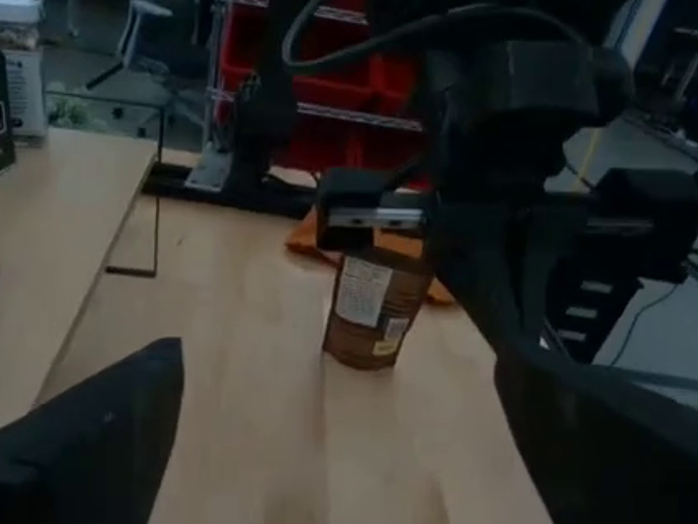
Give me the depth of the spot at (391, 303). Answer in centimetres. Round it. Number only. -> 46
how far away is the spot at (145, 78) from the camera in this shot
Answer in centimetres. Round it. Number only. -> 344
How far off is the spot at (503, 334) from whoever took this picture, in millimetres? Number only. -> 250
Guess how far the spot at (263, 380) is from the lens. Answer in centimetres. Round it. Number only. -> 45
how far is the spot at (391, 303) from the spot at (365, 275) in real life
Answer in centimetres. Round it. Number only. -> 3
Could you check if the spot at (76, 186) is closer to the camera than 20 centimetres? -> No
